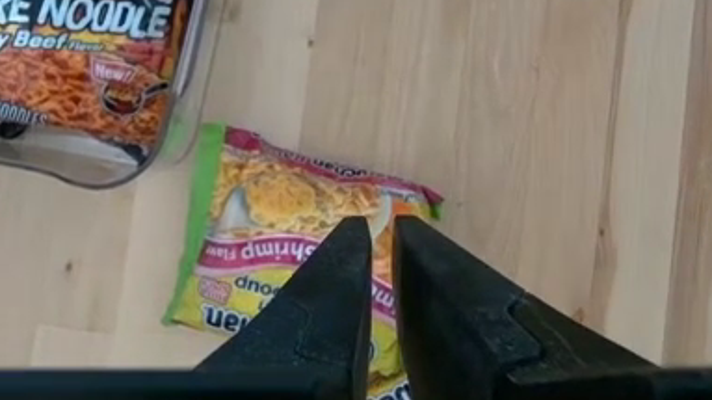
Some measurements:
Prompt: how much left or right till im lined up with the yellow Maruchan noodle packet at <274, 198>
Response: Left by 4.0 centimeters.

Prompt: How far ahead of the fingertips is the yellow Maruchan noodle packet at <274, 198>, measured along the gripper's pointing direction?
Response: 20.5 centimeters.

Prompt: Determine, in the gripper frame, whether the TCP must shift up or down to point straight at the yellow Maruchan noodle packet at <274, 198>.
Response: Down.

